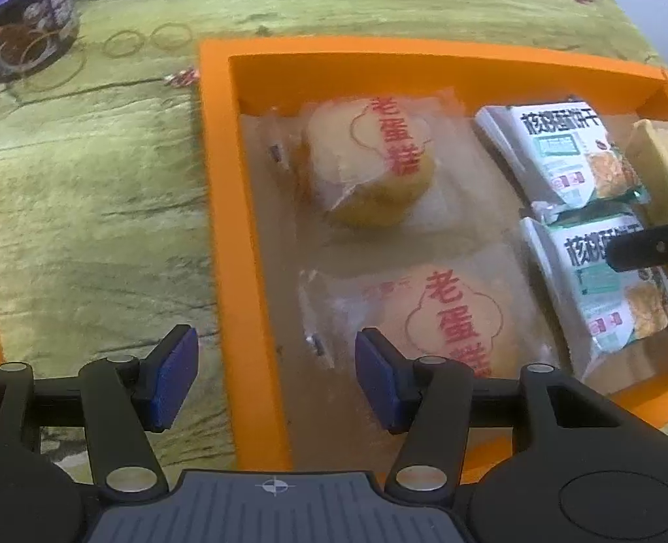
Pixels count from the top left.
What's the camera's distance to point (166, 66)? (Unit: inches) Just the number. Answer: 11.6
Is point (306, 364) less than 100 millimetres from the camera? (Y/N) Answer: N
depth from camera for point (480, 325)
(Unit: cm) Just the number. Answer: 20.4
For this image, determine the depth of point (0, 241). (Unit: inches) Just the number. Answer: 8.8
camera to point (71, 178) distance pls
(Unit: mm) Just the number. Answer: 248
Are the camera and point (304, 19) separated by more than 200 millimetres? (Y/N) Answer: Y
